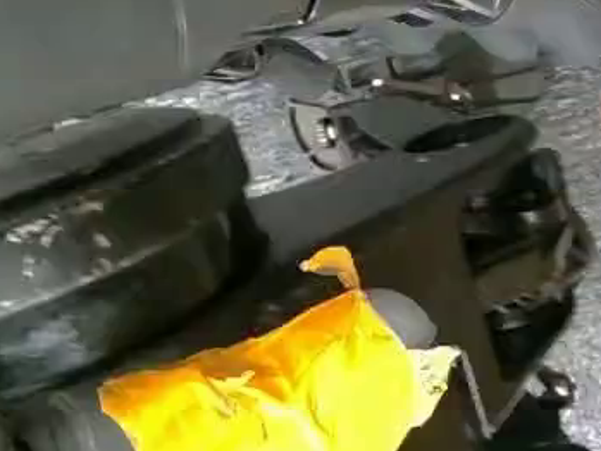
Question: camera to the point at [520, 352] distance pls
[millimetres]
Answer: That's 252 mm.

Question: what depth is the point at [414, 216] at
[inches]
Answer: I'd estimate 8.5 in.

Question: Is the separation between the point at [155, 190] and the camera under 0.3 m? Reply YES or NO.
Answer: YES.

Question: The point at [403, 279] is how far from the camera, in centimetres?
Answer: Around 21.2 cm.

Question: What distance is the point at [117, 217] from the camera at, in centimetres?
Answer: Approximately 15.9 cm.

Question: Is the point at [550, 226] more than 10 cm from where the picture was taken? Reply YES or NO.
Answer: YES.

